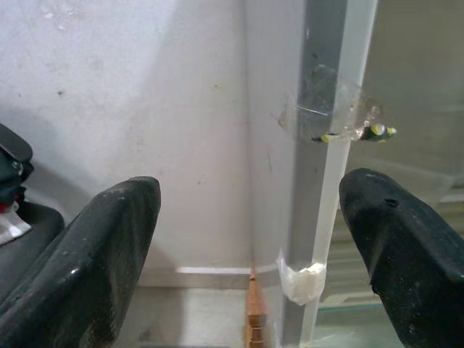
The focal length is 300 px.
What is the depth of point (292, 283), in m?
0.23
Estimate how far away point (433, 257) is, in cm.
5.9
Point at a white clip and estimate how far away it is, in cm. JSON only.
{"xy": [303, 278], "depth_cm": 22.4}
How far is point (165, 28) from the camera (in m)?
0.55
